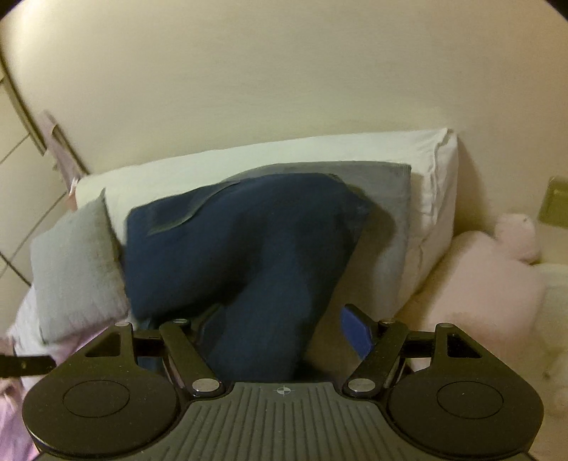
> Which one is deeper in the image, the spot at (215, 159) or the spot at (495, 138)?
spot at (215, 159)
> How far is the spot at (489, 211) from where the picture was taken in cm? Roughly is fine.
29
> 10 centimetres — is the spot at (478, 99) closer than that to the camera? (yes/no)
No.
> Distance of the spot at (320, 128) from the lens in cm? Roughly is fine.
35
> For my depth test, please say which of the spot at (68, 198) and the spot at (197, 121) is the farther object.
spot at (68, 198)
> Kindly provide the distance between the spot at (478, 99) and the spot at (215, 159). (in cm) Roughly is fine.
41
